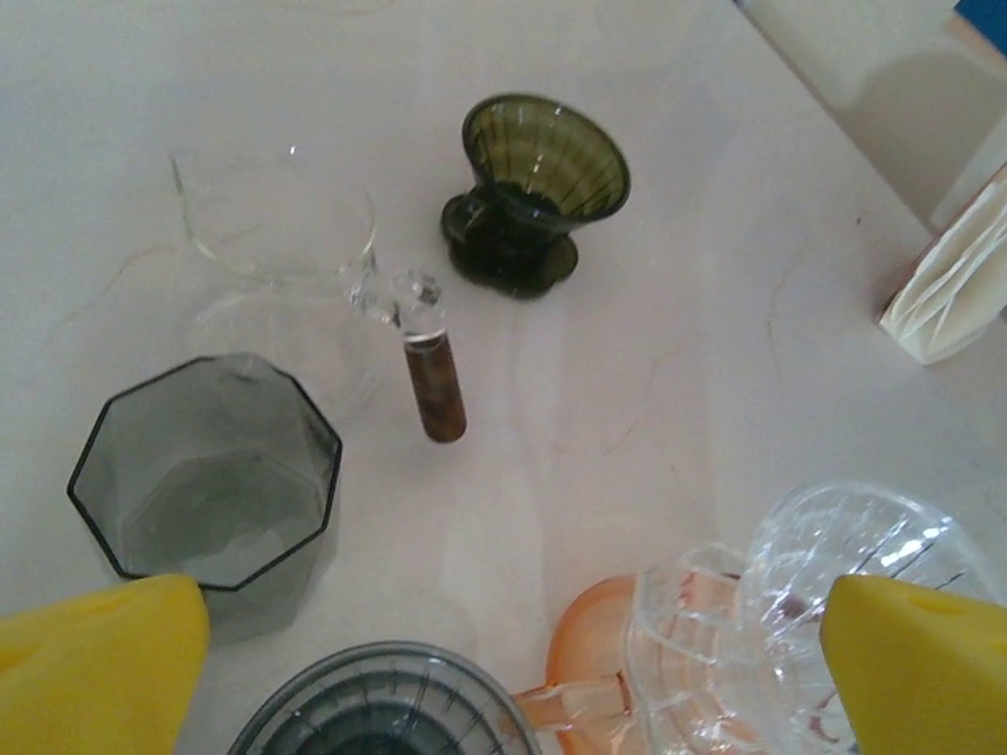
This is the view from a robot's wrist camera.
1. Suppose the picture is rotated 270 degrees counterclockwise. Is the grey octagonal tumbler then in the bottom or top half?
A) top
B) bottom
A
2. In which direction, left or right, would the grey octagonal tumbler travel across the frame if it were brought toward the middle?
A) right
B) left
A
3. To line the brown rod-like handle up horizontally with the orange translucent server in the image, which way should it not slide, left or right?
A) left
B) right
A
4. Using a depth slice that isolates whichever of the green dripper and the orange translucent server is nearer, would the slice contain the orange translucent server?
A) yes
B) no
A
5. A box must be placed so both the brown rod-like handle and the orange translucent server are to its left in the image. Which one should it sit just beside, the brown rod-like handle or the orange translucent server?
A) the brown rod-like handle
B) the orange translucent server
B
